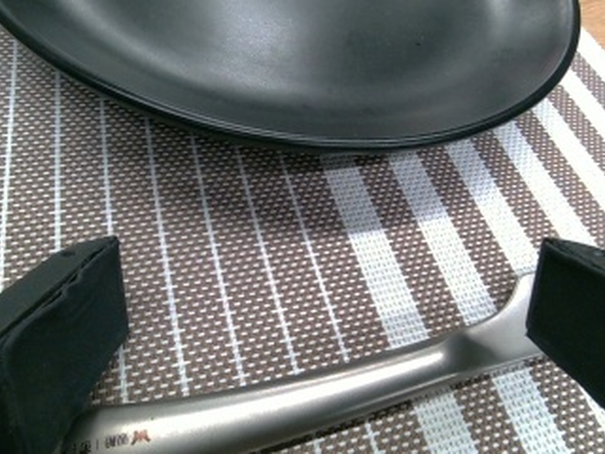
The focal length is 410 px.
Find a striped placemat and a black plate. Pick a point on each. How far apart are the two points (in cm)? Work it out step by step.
Striped placemat: at (307, 260), depth ≈ 11.2 cm
Black plate: at (312, 74), depth ≈ 13.8 cm
Offset in the image plane ≈ 6.0 cm
Depth offset = 13.8 − 11.2 = 2.6 cm
Straight-line distance = √(offset in the image plane² + depth offset²) = √(6.0² + 2.6²) = 6.5 cm
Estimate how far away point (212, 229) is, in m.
0.112
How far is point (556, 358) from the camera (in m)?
0.080
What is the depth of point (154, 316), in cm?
9.8
